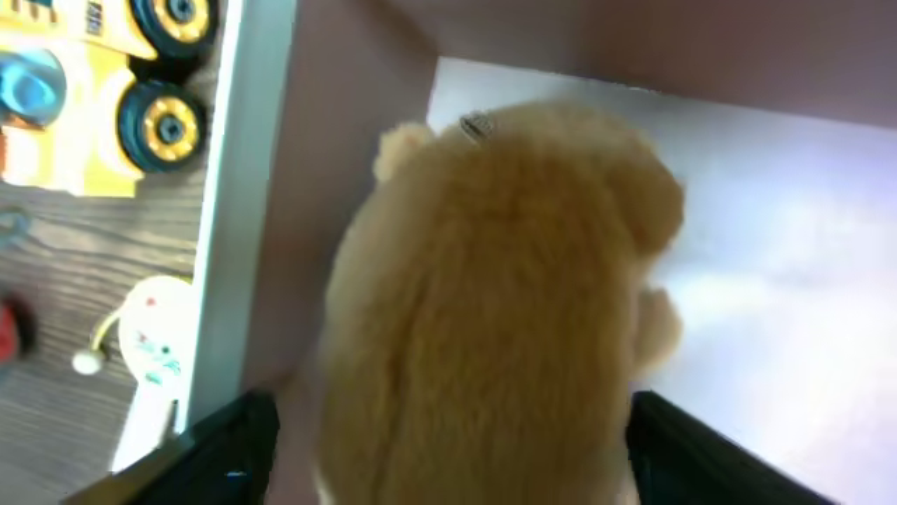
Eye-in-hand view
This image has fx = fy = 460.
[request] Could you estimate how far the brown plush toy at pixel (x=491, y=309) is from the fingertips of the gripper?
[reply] It's 0.032 m.
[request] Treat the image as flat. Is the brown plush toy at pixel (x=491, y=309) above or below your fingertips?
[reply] In the image, the brown plush toy at pixel (x=491, y=309) is above the fingertips.
